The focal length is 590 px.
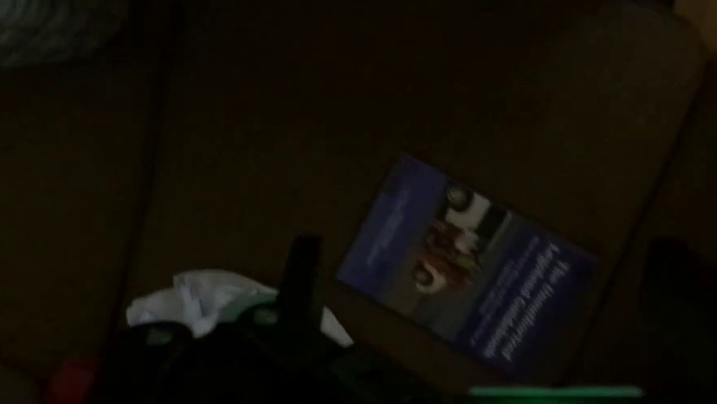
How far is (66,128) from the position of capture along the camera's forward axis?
701mm

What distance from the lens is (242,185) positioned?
0.67 metres

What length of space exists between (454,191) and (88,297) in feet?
1.54

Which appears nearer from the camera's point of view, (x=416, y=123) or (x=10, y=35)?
(x=10, y=35)

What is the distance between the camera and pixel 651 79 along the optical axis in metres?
0.58

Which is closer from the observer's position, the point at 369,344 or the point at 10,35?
the point at 10,35

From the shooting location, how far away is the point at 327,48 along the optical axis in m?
0.62

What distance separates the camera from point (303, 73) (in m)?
0.63

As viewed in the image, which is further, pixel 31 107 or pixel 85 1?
pixel 31 107

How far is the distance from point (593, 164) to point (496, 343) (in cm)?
21.4

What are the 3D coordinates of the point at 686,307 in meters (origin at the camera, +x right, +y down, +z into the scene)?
(0.077, 0.025, 0.138)

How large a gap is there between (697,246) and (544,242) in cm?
15.1

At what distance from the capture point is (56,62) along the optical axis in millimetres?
686

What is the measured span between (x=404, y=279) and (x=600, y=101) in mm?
269

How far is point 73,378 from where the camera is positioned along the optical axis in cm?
72.9

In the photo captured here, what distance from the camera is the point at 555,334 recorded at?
62.7cm

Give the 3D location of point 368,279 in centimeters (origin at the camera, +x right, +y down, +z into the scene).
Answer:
(1.1, 8.5, 64.3)

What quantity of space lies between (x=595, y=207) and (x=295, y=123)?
326mm

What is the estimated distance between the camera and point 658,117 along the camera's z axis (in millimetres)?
581

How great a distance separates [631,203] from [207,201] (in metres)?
0.46

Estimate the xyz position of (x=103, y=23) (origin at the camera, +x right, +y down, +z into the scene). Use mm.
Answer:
(-264, -185, 618)
